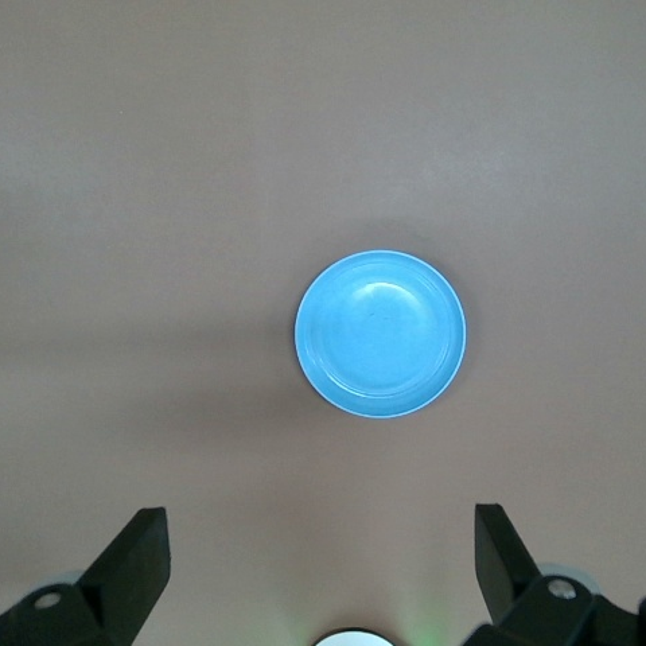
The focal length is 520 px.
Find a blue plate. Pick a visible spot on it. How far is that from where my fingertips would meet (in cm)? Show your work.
Where the fingertips would meet: pixel (321, 514), depth ≈ 16.4 cm
Blue plate: pixel (381, 323), depth ≈ 61.7 cm
Ahead = object depth - fingertip depth = 61.7 - 16.4 = 45.3 cm
Right of the fingertips ≈ 4.1 cm
Down from the fingertips ≈ -6.2 cm
Total distance = √(ahead² + right² + down²) = √(45.3² + 4.1² + (-6.2)²) = 45.9 cm
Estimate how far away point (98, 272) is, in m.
0.620
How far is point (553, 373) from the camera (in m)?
0.626
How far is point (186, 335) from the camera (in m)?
0.631
